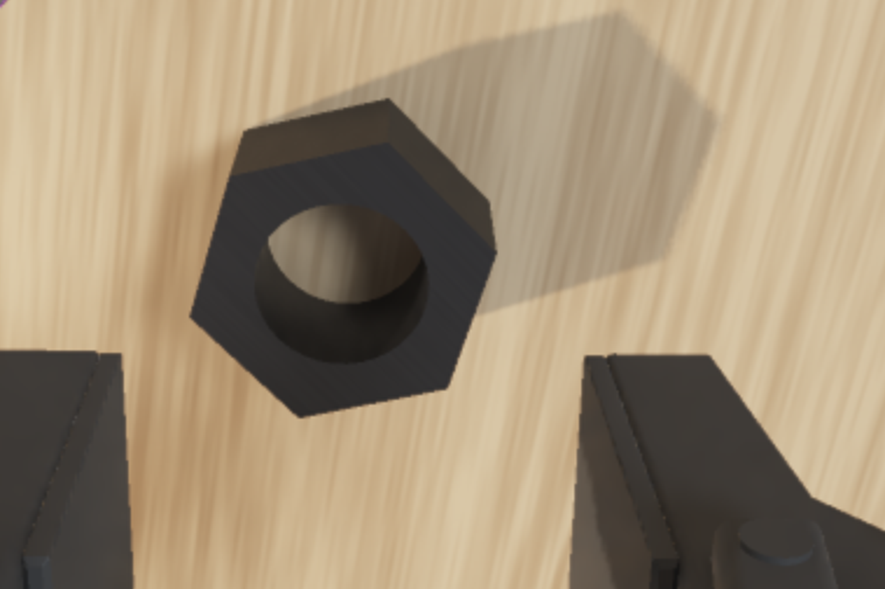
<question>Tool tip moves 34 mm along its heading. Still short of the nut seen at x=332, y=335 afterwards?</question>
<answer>yep</answer>
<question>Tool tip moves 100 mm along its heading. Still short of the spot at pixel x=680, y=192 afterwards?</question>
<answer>nope</answer>
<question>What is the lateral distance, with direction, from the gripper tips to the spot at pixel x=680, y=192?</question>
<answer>right 4.1 cm</answer>
